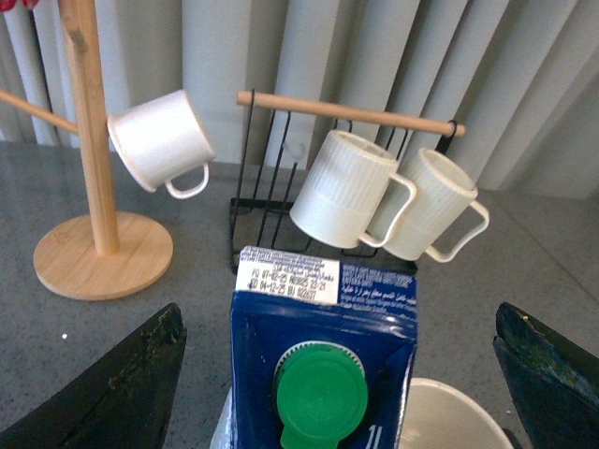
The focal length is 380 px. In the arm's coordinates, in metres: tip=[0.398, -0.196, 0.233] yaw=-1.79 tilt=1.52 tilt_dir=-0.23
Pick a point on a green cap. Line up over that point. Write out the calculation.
Green cap: pixel (320, 394)
Going straight down, the gripper lands at: (306, 371)
Offset right in the image: about 0.006 m
Offset up in the image: about -0.004 m
Image right, in the arm's axes = (cos(yaw), sin(yaw)) = (cos(-1.79), sin(-1.79)) = (-0.217, -0.976)
Image up, in the arm's axes = (-sin(yaw), cos(yaw)) = (0.976, -0.217)
Move = offset right * image right + offset up * image up = 0.006 * (-0.217, -0.976) + (-0.004) * (0.976, -0.217) = (-0.005, -0.005) m
Goal = tip + move = (0.398, -0.196) + (-0.005, -0.005) = (0.393, -0.201) m
Length of the move = sqrt((-0.005)^2 + (-0.005)^2) = 0.007 m
Already lined up (within 0.02 m)? 0.007 < 0.02, so yes
